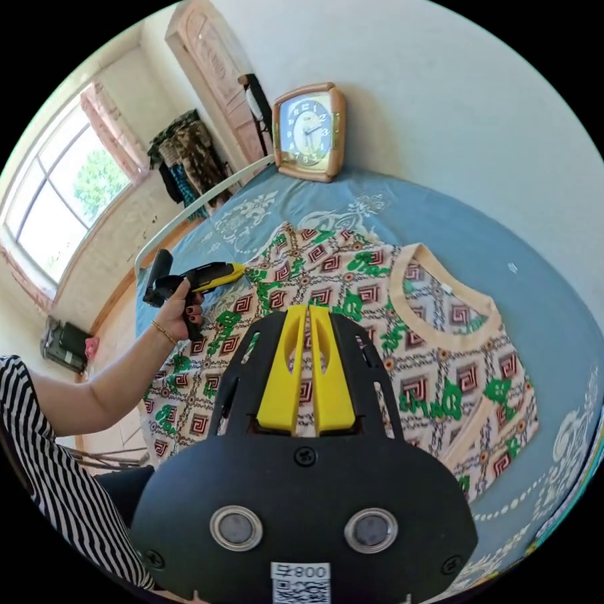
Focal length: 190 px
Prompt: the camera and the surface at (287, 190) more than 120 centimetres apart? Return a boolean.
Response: False

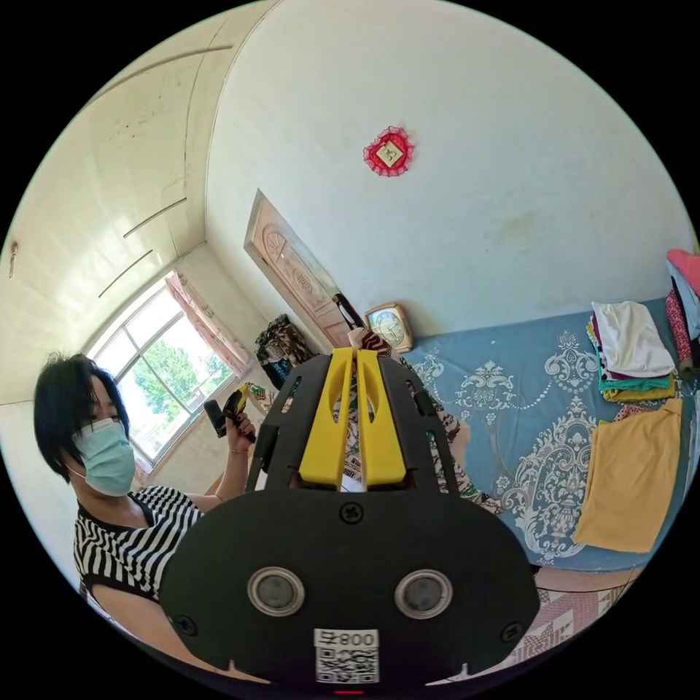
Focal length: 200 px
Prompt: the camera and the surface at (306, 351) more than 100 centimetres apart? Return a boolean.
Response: True

